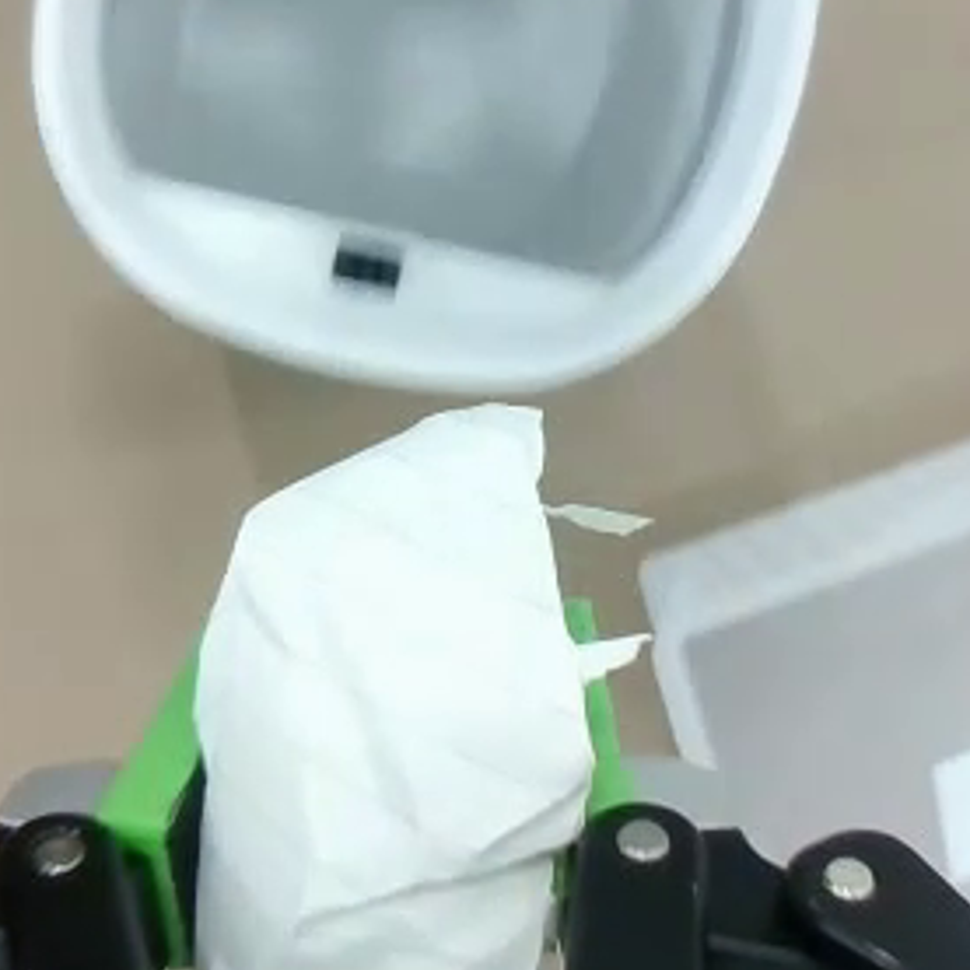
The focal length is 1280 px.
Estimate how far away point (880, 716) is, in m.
0.39
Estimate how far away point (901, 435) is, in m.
0.37
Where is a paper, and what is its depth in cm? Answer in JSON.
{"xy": [393, 674], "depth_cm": 12.2}
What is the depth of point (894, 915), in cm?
9.3
